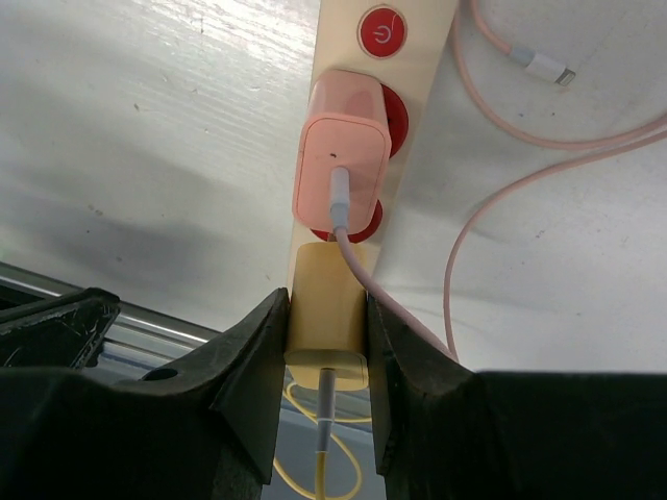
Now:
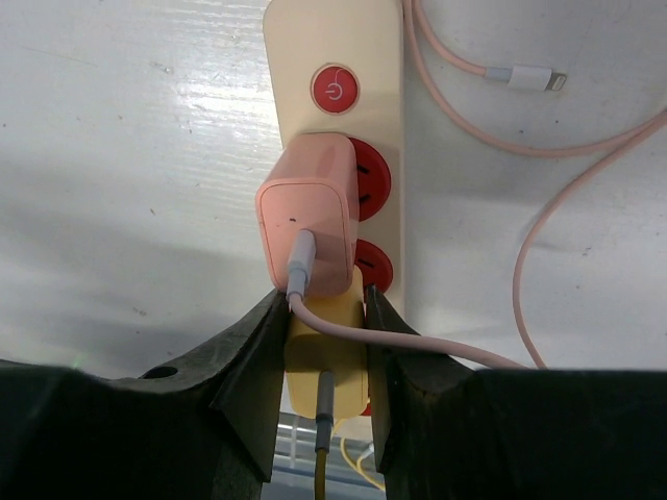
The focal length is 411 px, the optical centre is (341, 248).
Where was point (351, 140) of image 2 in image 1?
[383, 86]
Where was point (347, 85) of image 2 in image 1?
[396, 32]
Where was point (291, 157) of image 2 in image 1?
[329, 91]
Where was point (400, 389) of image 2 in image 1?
on the gripper
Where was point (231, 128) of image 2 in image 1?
[248, 40]
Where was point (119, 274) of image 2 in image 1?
[79, 166]
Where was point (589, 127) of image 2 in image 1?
[577, 126]
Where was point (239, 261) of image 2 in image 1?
[219, 179]
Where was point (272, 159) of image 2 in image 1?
[282, 83]
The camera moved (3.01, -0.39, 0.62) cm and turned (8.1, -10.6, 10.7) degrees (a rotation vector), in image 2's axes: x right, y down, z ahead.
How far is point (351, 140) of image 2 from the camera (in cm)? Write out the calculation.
Same point in image 1: (383, 86)
Lens distortion: small
With the camera's turn undone = (383, 86) rotated by (-8.1, 10.6, -10.7) degrees = (433, 134)
Shift in x = 433 − 351 = 82 px
Pixels from centre = 433 − 341 = 92 px
Depth = (focal length × move right − pixels from centre × move ahead) / shift = (411 × 3.01 − 92 × 0.62) / 82 = (1237.11 − 57.04) / 82 = 1180.07 / 82 = 14.4 cm
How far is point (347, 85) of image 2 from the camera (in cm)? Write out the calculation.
Same point in image 1: (396, 32)
Lens distortion: small
With the camera's turn undone = (396, 32) rotated by (-8.1, 10.6, -10.7) degrees = (434, 83)
Shift in x = 434 − 347 = 87 px
Pixels from centre = 434 − 341 = 93 px
Depth = (focal length × move right − pixels from centre × move ahead) / shift = (411 × 3.01 − 93 × 0.62) / 87 = (1237.11 − 57.66) / 87 = 1179.45 / 87 = 13.6 cm
